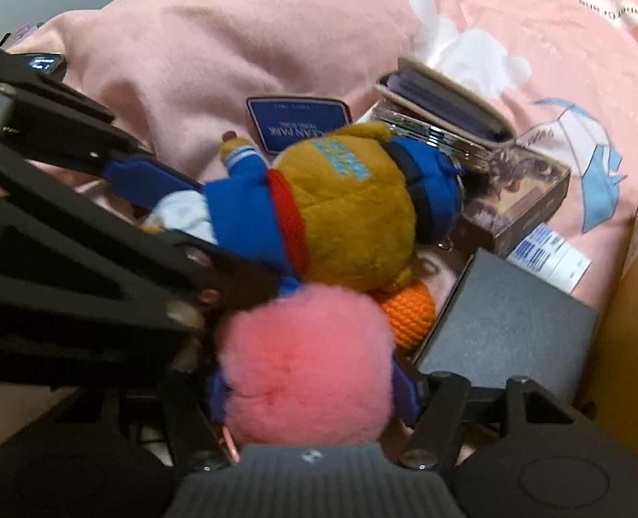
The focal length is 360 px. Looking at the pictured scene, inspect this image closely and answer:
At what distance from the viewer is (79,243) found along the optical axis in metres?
0.061

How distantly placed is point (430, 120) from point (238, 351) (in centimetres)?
13.9

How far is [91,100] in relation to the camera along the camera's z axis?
0.371 feet

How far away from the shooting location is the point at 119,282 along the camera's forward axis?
6.2 centimetres

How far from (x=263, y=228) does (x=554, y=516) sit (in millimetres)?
116

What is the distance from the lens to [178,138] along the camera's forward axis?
0.482ft

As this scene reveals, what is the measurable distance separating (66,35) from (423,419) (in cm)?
27.4

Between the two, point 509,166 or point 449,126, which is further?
point 509,166

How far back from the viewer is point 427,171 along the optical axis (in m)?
0.142

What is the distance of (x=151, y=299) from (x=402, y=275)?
11.4 cm

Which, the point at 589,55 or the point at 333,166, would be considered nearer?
the point at 333,166

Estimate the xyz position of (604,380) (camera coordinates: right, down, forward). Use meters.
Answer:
(0.115, 0.048, 0.105)

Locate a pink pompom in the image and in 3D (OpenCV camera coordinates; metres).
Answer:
(305, 361), at (-0.004, 0.030, 0.104)

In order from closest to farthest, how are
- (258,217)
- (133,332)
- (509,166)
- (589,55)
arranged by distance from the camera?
(133,332)
(258,217)
(509,166)
(589,55)

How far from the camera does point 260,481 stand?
5.0cm

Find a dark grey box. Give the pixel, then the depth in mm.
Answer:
[513, 327], 141 mm

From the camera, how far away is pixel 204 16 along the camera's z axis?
152 mm

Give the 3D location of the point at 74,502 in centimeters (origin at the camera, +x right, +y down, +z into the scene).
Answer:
(-3.9, 3.9, 3.8)

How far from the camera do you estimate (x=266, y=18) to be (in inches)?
6.72
